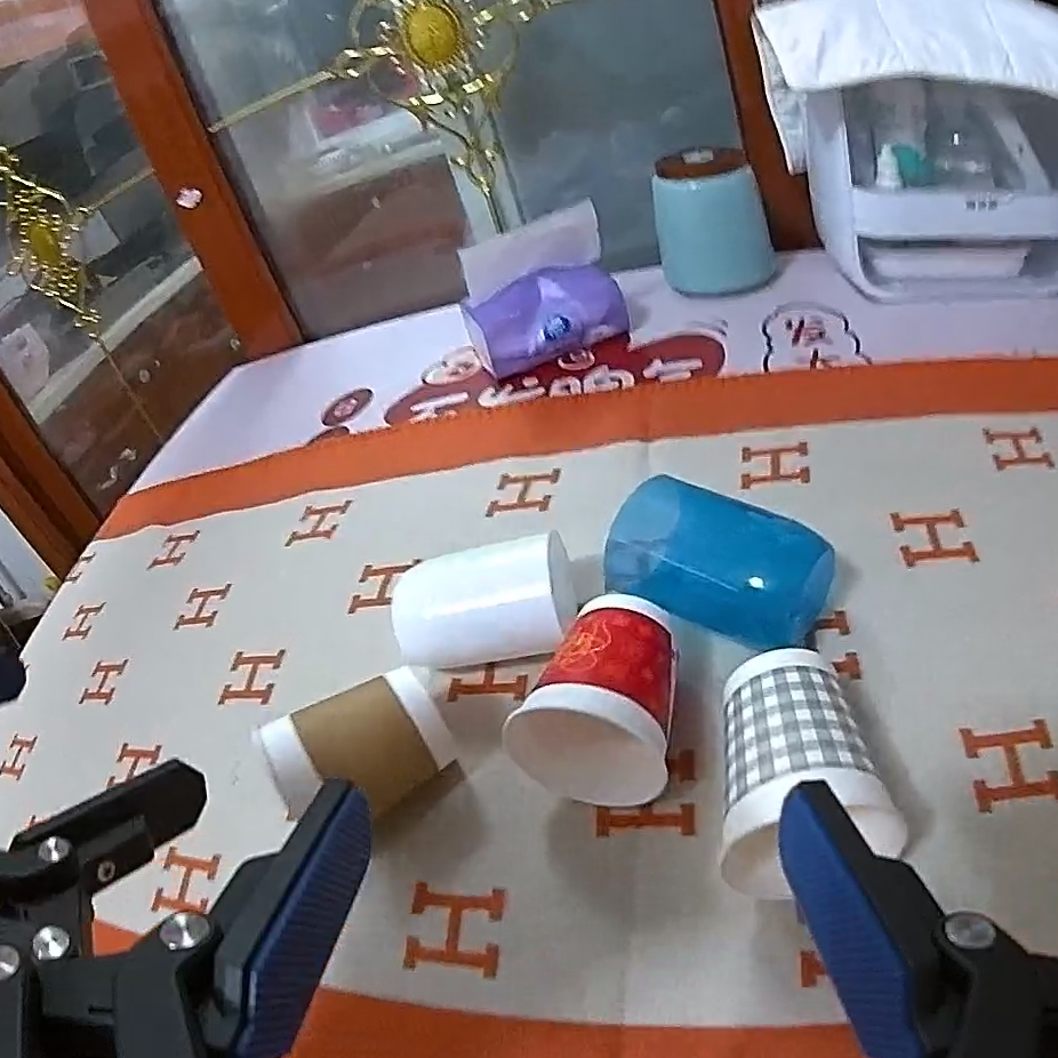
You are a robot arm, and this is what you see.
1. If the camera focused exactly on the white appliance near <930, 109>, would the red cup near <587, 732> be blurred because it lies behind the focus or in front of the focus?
in front of the focus
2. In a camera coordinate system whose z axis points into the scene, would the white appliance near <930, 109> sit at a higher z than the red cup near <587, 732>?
yes
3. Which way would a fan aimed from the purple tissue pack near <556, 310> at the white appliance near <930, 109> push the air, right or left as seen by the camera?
right
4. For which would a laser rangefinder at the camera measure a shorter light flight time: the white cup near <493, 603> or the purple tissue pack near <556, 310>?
the white cup
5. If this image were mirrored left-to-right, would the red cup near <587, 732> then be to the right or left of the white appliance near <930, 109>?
right
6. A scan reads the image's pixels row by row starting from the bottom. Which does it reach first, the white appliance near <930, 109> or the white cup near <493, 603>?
the white cup
